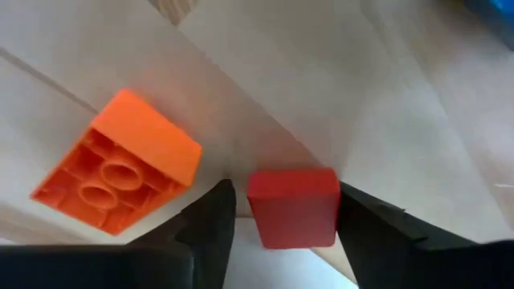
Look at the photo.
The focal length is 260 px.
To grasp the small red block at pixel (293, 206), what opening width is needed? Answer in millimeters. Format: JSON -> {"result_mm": 34}
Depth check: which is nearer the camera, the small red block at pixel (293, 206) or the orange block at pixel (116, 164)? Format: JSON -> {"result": "orange block"}
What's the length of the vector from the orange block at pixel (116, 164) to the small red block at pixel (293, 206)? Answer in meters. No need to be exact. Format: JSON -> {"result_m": 0.06}
